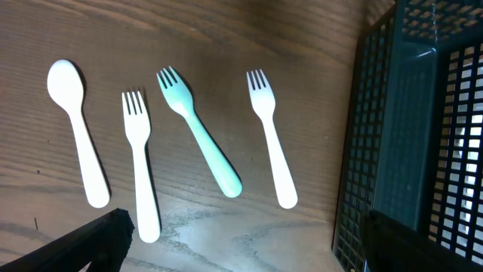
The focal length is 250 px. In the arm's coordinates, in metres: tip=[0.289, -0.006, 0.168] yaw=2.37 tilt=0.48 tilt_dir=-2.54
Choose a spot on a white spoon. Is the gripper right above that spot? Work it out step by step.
White spoon: pixel (64, 83)
Going straight down, the gripper lands at: (225, 169)
Offset right in the image ≈ -0.170 m
Offset up in the image ≈ 0.090 m
Image right, in the arm's axes = (cos(yaw), sin(yaw)) = (cos(2.37), sin(2.37)) = (-0.717, 0.697)
Image up, in the arm's axes = (-sin(yaw), cos(yaw)) = (-0.697, -0.717)
Move = offset right * image right + offset up * image up = -0.170 * (-0.717, 0.697) + 0.090 * (-0.697, -0.717) = (0.059, -0.183) m
Goal = tip + move = (0.289, -0.006) + (0.059, -0.183) = (0.348, -0.189) m
Length of the move = sqrt(0.059^2 + (-0.183)^2) = 0.192 m
Lined up (within 0.02 m)? 0.192 >= 0.02, so no
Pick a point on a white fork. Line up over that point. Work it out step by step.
White fork: pixel (136, 125)
Going straight down, the gripper lands at: (225, 169)
Offset right in the image ≈ -0.096 m
Offset up in the image ≈ 0.047 m
Image right, in the arm's axes = (cos(yaw), sin(yaw)) = (cos(2.37), sin(2.37)) = (-0.717, 0.697)
Image up, in the arm's axes = (-sin(yaw), cos(yaw)) = (-0.697, -0.717)
Move = offset right * image right + offset up * image up = -0.096 * (-0.717, 0.697) + 0.047 * (-0.697, -0.717) = (0.036, -0.101) m
Goal = tip + move = (0.289, -0.006) + (0.036, -0.101) = (0.325, -0.107) m
Length of the move = sqrt(0.036^2 + (-0.101)^2) = 0.107 m
Already lined up (within 0.02 m)? 0.107 >= 0.02, so no
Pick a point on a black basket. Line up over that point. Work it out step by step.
Black basket: pixel (411, 173)
Going straight down, the gripper lands at: (225, 169)
Offset right in the image ≈ 0.221 m
Offset up in the image ≈ -0.003 m
Image right, in the arm's axes = (cos(yaw), sin(yaw)) = (cos(2.37), sin(2.37)) = (-0.717, 0.697)
Image up, in the arm's axes = (-sin(yaw), cos(yaw)) = (-0.697, -0.717)
Move = offset right * image right + offset up * image up = 0.221 * (-0.717, 0.697) + (-0.003) * (-0.697, -0.717) = (-0.156, 0.156) m
Goal = tip + move = (0.289, -0.006) + (-0.156, 0.156) = (0.133, 0.150) m
Length of the move = sqrt((-0.156)^2 + 0.156^2) = 0.221 m
Already lined up (within 0.02 m)? 0.221 >= 0.02, so no
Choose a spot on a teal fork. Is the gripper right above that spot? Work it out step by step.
Teal fork: pixel (175, 90)
Going straight down, the gripper lands at: (225, 169)
Offset right in the image ≈ -0.054 m
Offset up in the image ≈ 0.084 m
Image right, in the arm's axes = (cos(yaw), sin(yaw)) = (cos(2.37), sin(2.37)) = (-0.717, 0.697)
Image up, in the arm's axes = (-sin(yaw), cos(yaw)) = (-0.697, -0.717)
Move = offset right * image right + offset up * image up = -0.054 * (-0.717, 0.697) + 0.084 * (-0.697, -0.717) = (-0.020, -0.098) m
Goal = tip + move = (0.289, -0.006) + (-0.020, -0.098) = (0.269, -0.104) m
Length of the move = sqrt((-0.020)^2 + (-0.098)^2) = 0.100 m
Lined up (within 0.02 m)? 0.100 >= 0.02, so no
